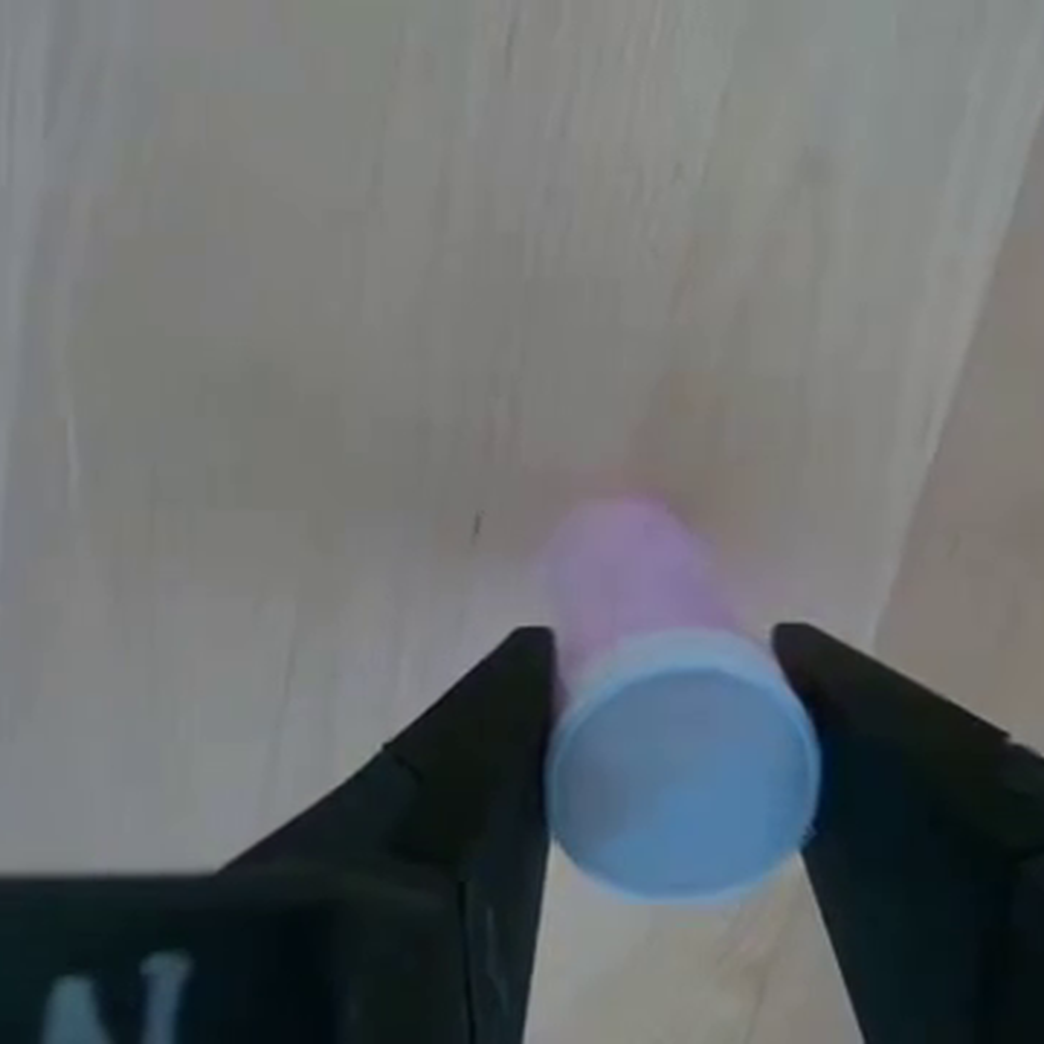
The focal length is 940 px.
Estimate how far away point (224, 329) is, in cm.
13.9
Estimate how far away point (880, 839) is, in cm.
7.7
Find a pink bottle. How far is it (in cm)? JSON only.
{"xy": [682, 767], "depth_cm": 8.5}
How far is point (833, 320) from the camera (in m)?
0.14
